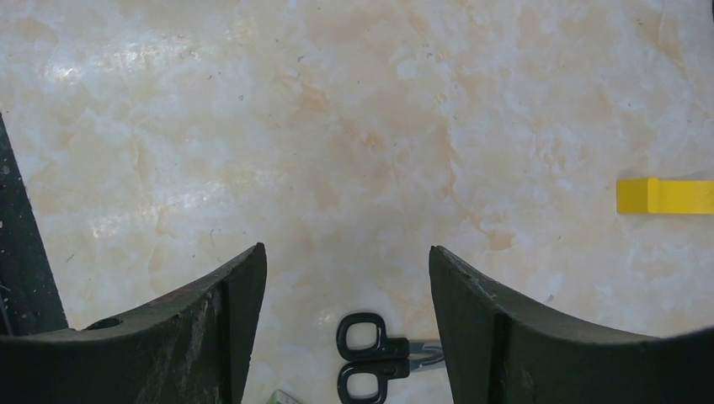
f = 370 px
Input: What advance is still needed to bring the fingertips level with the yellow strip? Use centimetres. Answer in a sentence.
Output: In the pointing direction, the distance still to close between the jaws and the yellow strip is 8.3 centimeters.
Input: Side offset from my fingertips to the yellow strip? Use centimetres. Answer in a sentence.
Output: Compared with the fingertips, the yellow strip sits off to the side by 20.4 centimeters to the right.
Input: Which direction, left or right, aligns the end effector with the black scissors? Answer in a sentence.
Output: The lateral correction needed for the black scissors is to the right.
